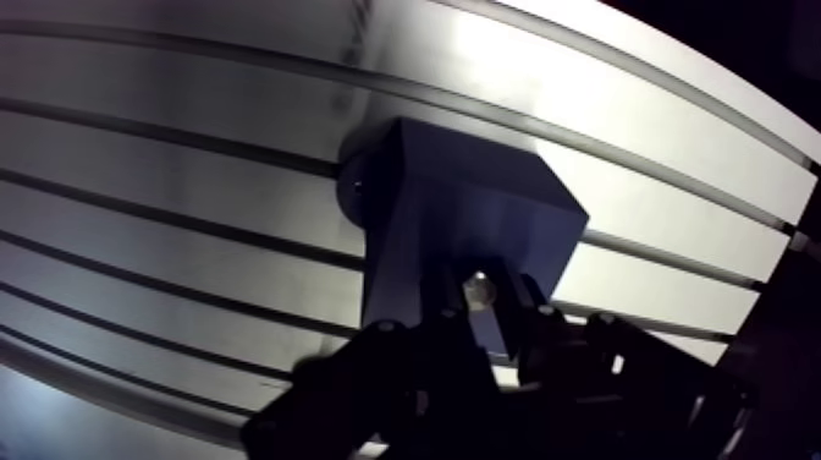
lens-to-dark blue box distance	16.6cm.
